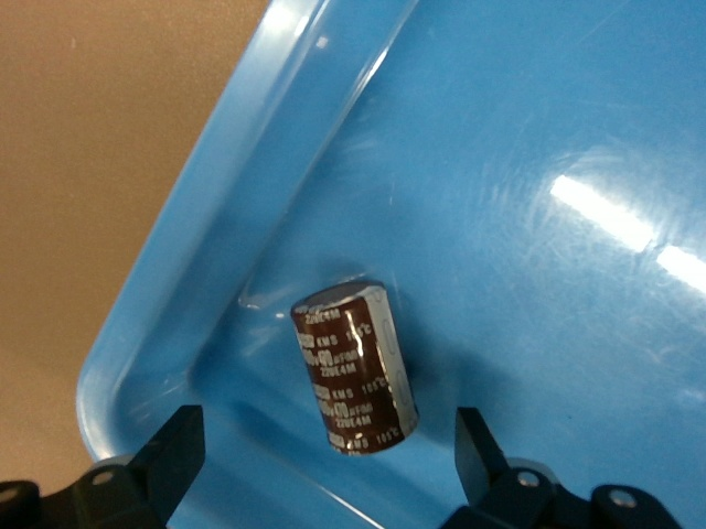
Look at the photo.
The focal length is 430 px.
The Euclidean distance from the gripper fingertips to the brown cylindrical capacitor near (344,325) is 0.07 m.
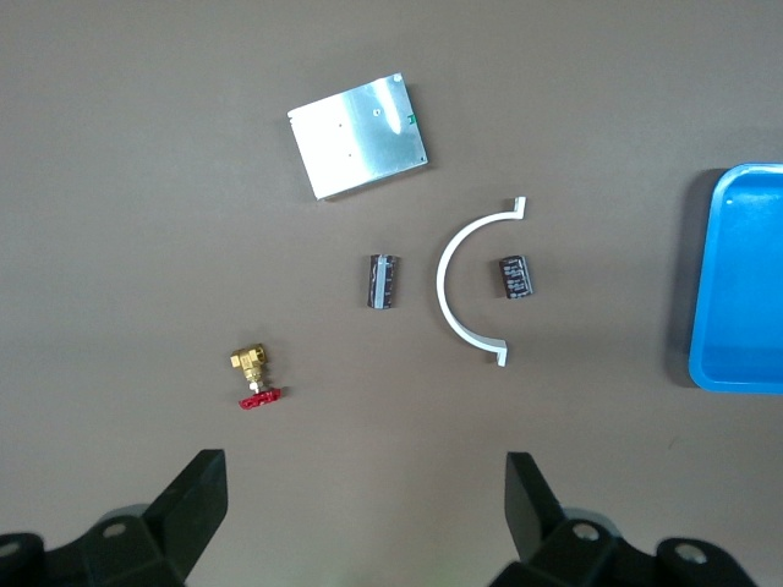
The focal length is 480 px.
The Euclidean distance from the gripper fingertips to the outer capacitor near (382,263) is 0.40 m.
